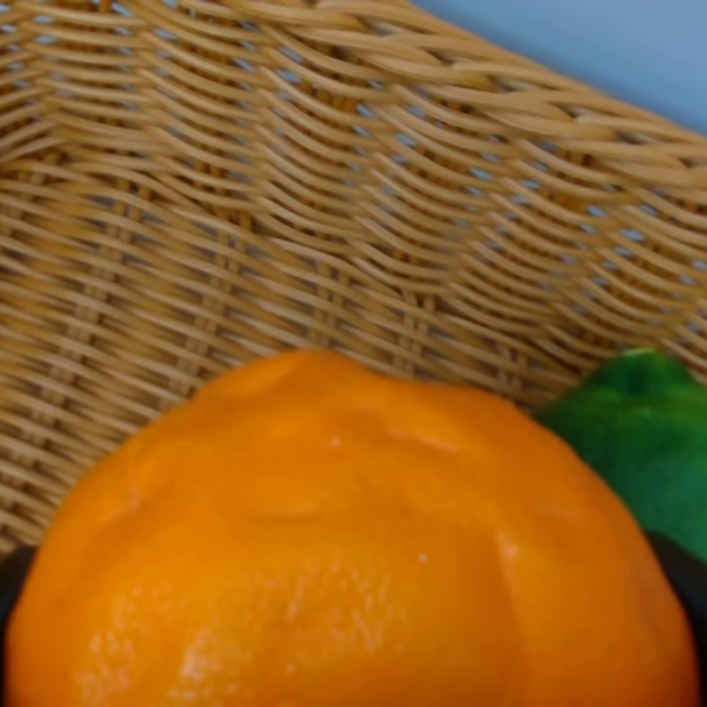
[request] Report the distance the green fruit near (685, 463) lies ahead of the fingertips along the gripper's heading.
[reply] For the fingertips to be even with the green fruit near (685, 463), the arm must advance 0.041 m.
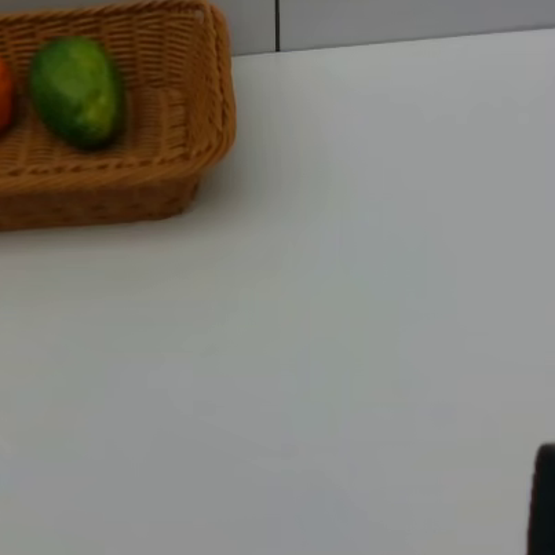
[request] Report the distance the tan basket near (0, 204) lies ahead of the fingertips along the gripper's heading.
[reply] For the fingertips to be even with the tan basket near (0, 204), the arm must advance 0.384 m.
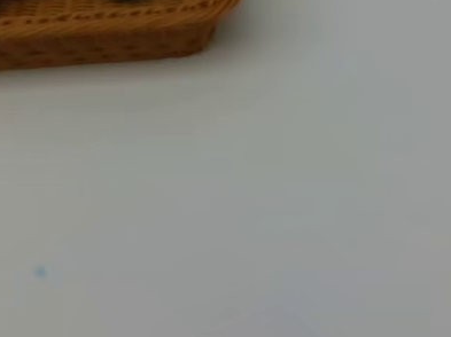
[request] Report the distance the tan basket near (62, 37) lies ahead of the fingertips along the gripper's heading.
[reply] For the fingertips to be even with the tan basket near (62, 37), the arm must advance 0.375 m.
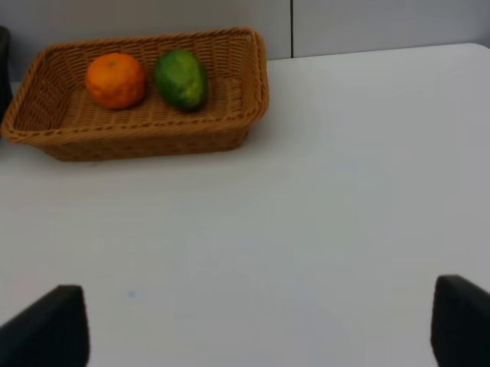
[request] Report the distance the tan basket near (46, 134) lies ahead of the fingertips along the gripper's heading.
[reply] For the fingertips to be even with the tan basket near (46, 134), the arm must advance 0.371 m.
